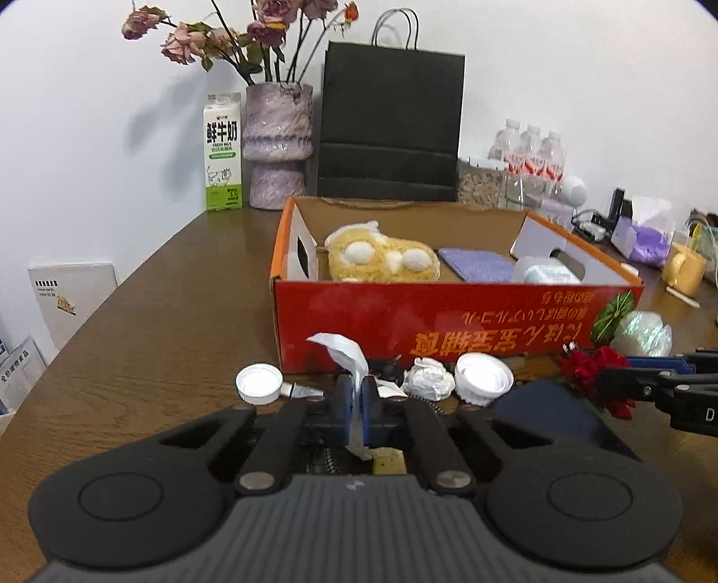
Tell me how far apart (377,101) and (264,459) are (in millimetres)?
598

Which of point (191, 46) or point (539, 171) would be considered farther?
point (539, 171)

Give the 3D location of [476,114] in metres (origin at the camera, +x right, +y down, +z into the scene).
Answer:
(0.265, -0.409, 0.623)

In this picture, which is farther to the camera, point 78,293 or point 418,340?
point 78,293

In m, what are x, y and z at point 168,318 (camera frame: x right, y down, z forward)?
(-0.171, 0.016, 0.271)

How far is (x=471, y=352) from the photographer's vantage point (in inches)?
9.04

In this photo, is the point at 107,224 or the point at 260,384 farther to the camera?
the point at 107,224

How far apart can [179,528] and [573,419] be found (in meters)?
0.197

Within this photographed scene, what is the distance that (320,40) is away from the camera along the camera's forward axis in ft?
1.724

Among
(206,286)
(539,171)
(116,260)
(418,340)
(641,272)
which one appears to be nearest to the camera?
(418,340)

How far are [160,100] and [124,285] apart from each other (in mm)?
522

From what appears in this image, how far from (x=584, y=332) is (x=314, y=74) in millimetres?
650

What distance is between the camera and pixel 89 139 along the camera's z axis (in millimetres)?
567

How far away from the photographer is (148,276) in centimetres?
34.3

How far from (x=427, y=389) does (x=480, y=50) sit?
0.736 meters

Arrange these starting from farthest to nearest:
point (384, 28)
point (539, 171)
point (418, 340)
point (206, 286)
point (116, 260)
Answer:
1. point (116, 260)
2. point (539, 171)
3. point (384, 28)
4. point (206, 286)
5. point (418, 340)

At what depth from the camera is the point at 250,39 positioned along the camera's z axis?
0.428 meters

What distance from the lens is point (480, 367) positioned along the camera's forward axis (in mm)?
210

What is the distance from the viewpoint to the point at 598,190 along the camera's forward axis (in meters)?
0.706

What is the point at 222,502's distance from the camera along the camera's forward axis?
5.0cm

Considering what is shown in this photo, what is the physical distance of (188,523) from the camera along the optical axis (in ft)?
0.138

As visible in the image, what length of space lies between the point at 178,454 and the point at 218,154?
617mm

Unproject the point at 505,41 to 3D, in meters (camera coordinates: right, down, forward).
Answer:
(0.335, -0.583, 0.529)
